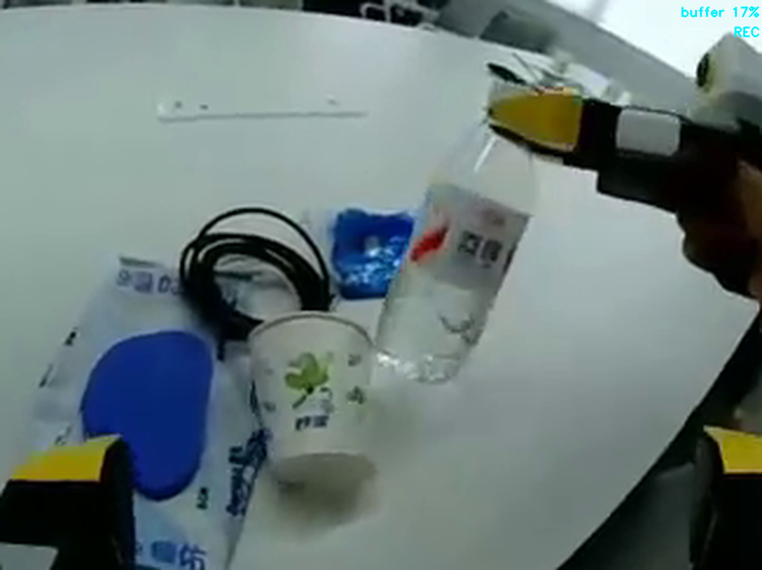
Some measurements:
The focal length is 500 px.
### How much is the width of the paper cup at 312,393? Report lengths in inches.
2.2

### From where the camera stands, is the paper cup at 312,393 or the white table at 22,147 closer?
paper cup

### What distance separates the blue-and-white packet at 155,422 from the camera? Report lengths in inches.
9.3

